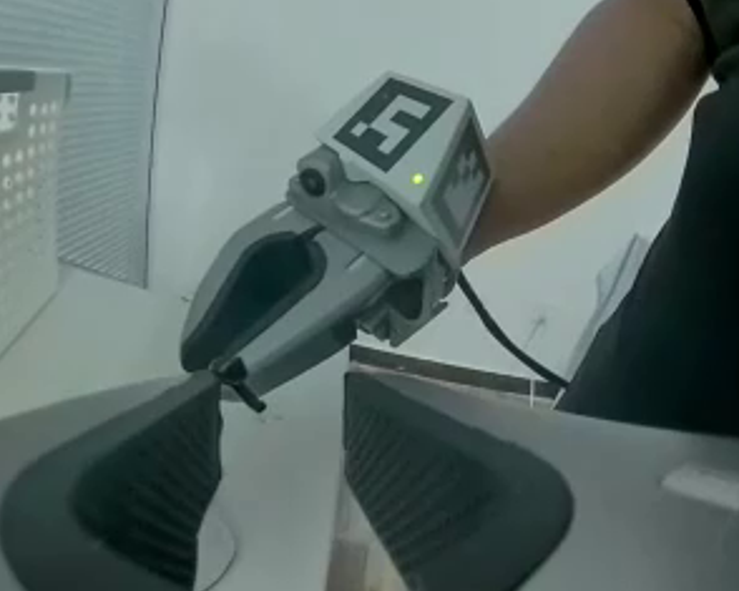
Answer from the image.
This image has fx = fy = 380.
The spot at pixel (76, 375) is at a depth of 9.4 in.
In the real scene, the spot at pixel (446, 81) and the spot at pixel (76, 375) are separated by 43.5 in, point to point.
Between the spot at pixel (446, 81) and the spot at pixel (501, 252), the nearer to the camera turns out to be the spot at pixel (446, 81).
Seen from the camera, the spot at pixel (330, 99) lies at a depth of 38.1 in.
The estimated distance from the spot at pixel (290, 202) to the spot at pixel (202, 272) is 42.8 in.
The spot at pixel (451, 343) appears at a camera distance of 61.5 in.
